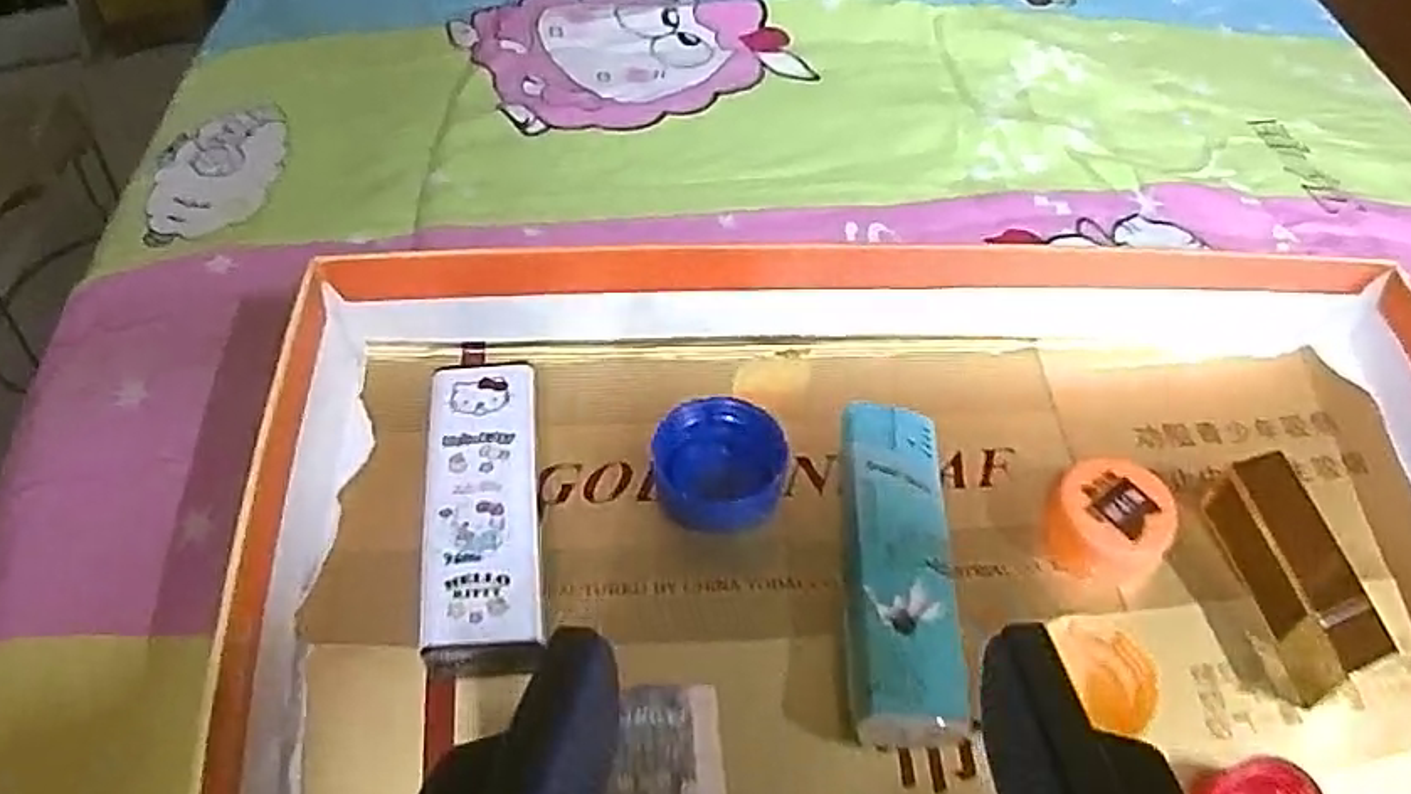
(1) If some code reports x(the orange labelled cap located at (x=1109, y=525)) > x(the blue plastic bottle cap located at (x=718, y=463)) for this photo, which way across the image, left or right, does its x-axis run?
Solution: Right.
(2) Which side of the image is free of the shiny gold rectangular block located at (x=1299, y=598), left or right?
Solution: Left.
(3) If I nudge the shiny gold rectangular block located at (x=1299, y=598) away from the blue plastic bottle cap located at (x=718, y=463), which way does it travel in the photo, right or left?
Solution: Right.
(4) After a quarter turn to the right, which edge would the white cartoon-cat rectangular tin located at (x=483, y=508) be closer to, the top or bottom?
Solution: Top.
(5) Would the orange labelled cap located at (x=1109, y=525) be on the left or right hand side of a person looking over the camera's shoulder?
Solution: Right.
